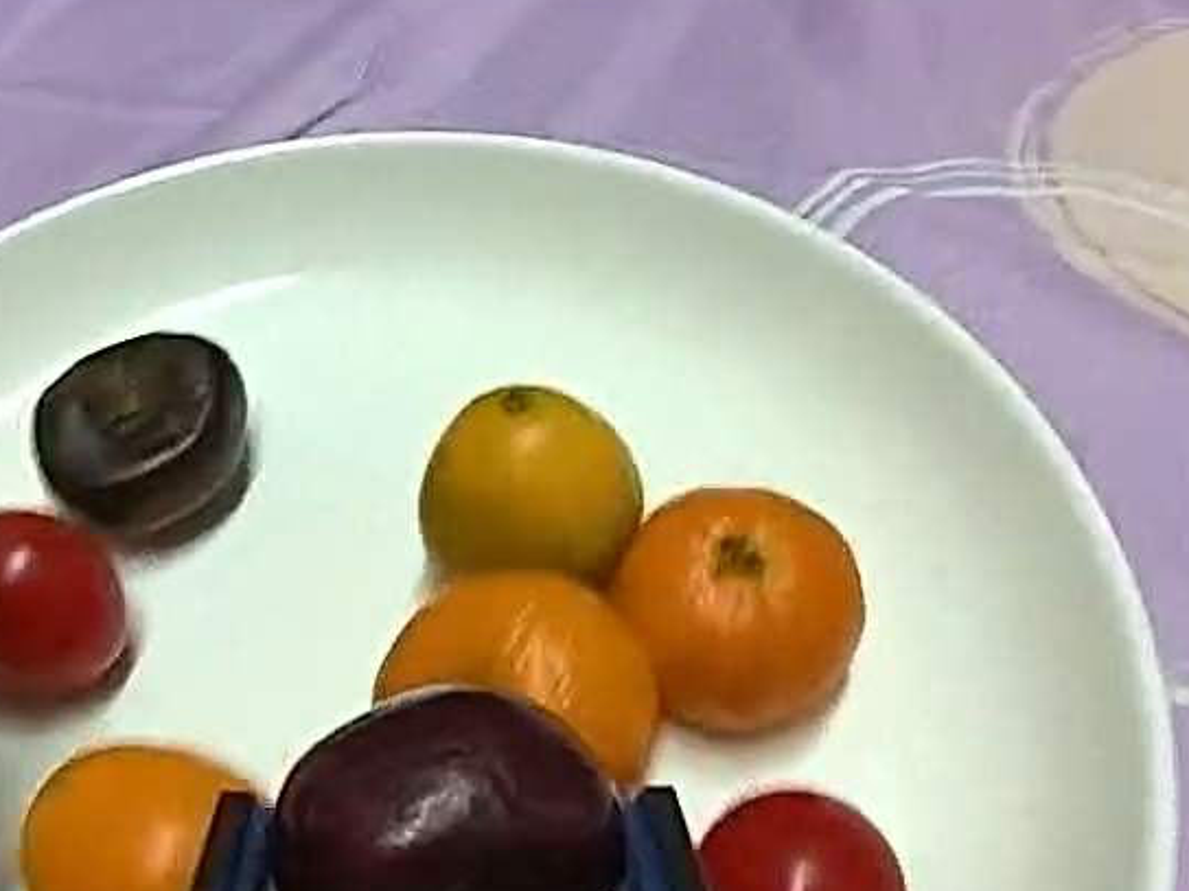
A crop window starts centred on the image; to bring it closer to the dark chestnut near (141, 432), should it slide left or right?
left
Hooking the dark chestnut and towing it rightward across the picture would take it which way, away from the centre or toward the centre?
toward the centre
